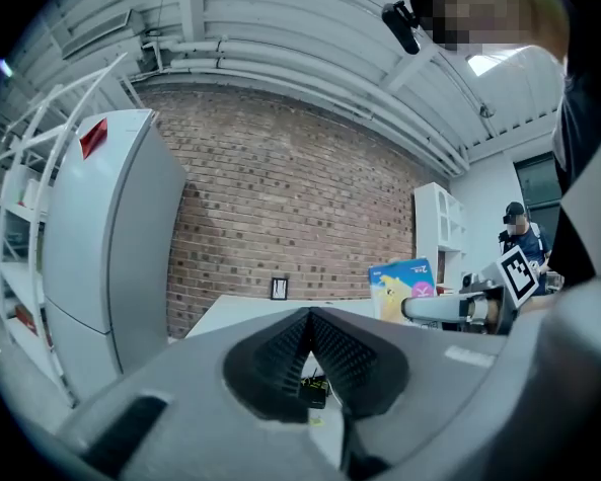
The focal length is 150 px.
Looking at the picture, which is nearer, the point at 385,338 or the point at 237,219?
the point at 385,338

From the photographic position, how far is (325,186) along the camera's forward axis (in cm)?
117.2

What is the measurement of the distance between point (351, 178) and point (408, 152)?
1.19 meters

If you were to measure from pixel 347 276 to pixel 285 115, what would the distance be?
1.49 metres

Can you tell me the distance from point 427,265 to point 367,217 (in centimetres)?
120.2

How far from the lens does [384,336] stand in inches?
2.50

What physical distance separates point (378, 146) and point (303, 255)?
1.45 meters

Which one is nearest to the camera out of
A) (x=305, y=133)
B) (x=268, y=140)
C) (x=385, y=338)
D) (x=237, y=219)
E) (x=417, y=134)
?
(x=385, y=338)

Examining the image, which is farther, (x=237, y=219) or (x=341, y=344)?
(x=237, y=219)

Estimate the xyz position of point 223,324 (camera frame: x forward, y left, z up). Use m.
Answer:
(0.555, 0.318, -0.350)

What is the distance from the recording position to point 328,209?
1.17 m

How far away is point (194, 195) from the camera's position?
89.6 cm

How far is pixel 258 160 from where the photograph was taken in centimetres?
103.0

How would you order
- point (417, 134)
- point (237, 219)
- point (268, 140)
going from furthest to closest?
point (417, 134)
point (268, 140)
point (237, 219)

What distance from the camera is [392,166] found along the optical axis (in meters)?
1.43

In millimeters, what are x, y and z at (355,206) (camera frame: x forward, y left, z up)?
(1241, -468, 294)

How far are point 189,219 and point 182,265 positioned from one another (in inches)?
12.17

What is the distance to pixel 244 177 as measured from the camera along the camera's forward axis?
99.9 cm

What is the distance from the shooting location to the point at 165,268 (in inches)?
29.58

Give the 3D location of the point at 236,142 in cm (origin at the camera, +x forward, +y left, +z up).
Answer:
(98.6, 49.0, 74.3)

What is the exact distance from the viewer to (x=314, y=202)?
1138 millimetres

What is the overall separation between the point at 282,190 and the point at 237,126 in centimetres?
66.7
